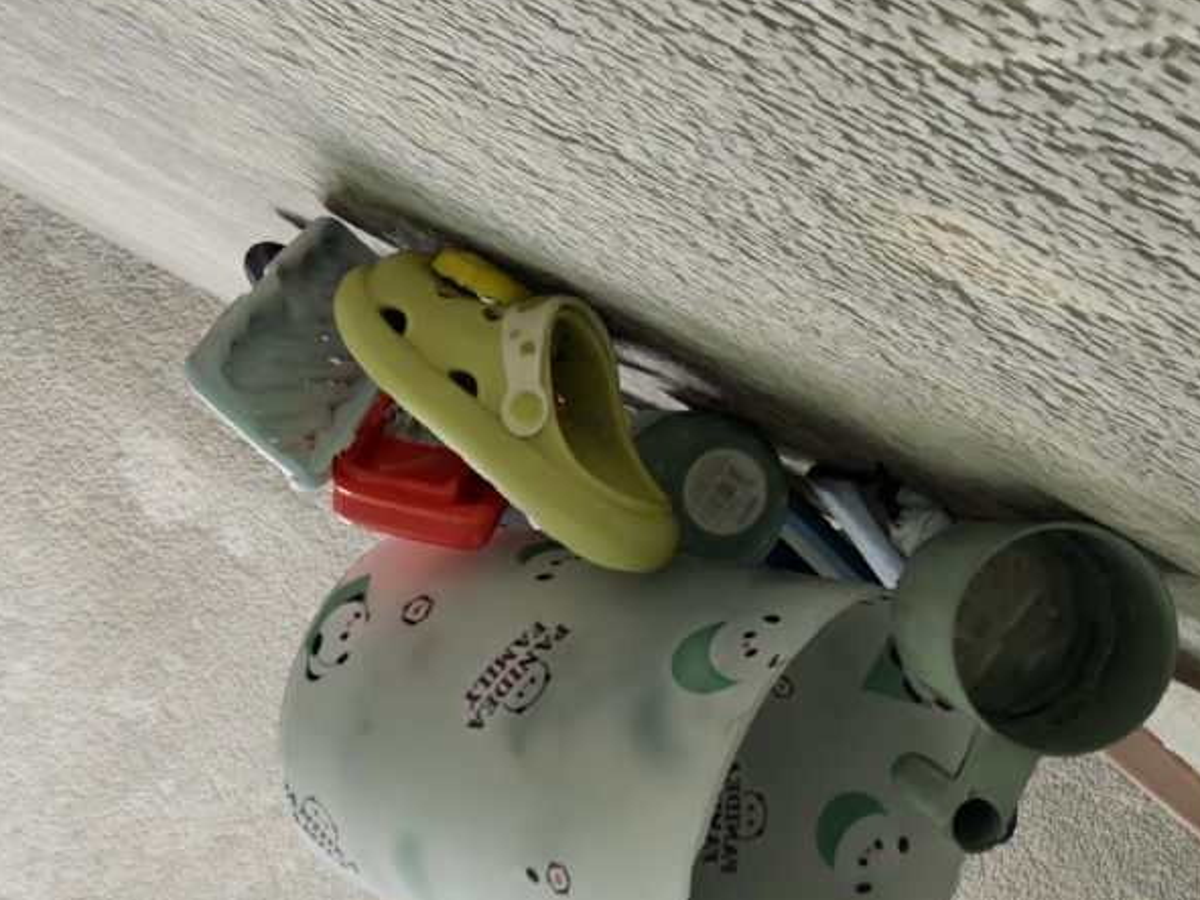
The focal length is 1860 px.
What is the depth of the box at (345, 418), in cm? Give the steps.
Edges: (304, 229), (475, 548)
Real size across the line of sight ≈ 16.9 cm
Size in pixels = √((475 - 304)² + (548 - 229)²) = 362 px
Depth = focal length · real size / size in pixels = 1860 · 16.9 / 362 = 86.8 cm
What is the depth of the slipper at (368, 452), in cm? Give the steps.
Edges: (446, 248), (446, 546)
Real size across the line of sight ≈ 17.9 cm
Size in pixels = 546 - 248 = 298 px
Depth = focal length · real size / size in pixels = 1860 · 17.9 / 298 = 111.7 cm
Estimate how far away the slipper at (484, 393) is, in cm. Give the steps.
Edges: (350, 271), (675, 555)
Real size across the line of sight ≈ 18.1 cm
Size in pixels = √((675 - 350)² + (555 - 271)²) = 432 px
Depth = focal length · real size / size in pixels = 1860 · 18.1 / 432 = 77.9 cm
